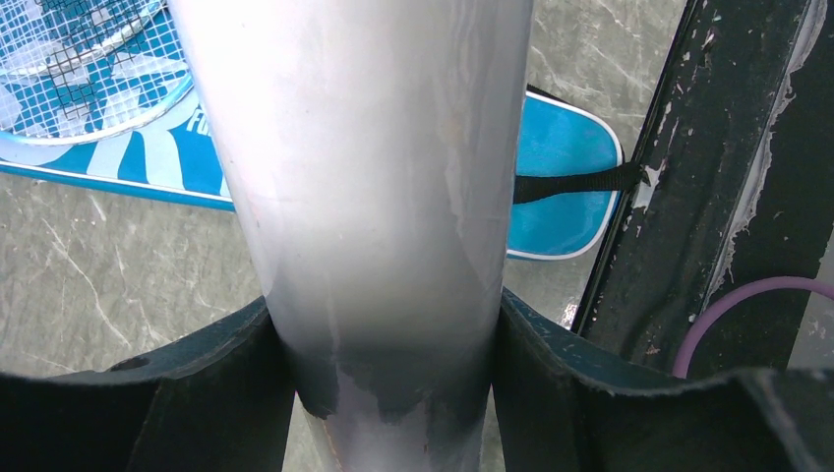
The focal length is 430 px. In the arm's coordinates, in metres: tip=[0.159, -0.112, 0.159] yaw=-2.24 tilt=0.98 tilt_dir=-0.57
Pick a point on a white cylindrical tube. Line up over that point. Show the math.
White cylindrical tube: pixel (360, 92)
Going straight down, the gripper lands at: (398, 288)
Offset right in the image: about 0.011 m (measured in the arm's xy plane; from this camera angle, the point appears left of the landing spot)
Offset up in the image: about 0.029 m
Image right, in the arm's axes = (cos(yaw), sin(yaw)) = (cos(-2.24), sin(-2.24)) = (-0.620, -0.784)
Image up, in the arm's axes = (-sin(yaw), cos(yaw)) = (0.784, -0.620)
Move = offset right * image right + offset up * image up = 0.011 * (-0.620, -0.784) + 0.029 * (0.784, -0.620) = (0.016, -0.027) m
Goal = tip + move = (0.159, -0.112) + (0.016, -0.027) = (0.175, -0.139) m
Length of the move = sqrt(0.016^2 + (-0.027)^2) = 0.031 m
Lined up already (within 0.02 m)? 0.031 >= 0.02, so no
